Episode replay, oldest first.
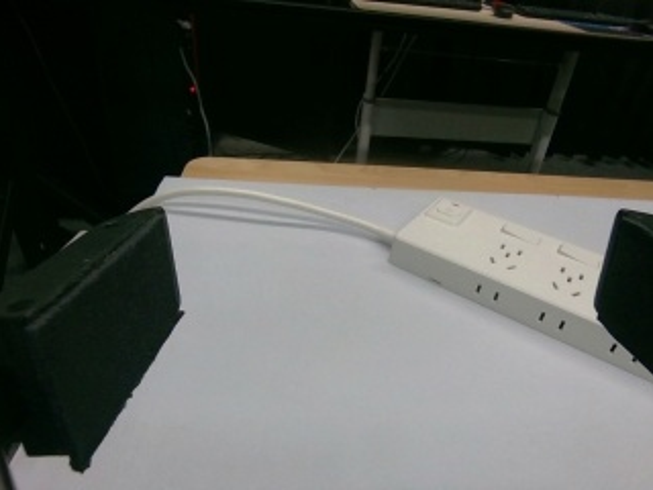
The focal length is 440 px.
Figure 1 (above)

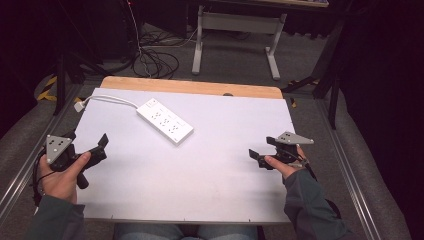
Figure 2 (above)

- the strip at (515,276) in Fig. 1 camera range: 296mm
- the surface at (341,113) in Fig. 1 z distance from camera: 1929mm
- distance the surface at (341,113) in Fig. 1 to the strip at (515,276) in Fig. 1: 1739mm
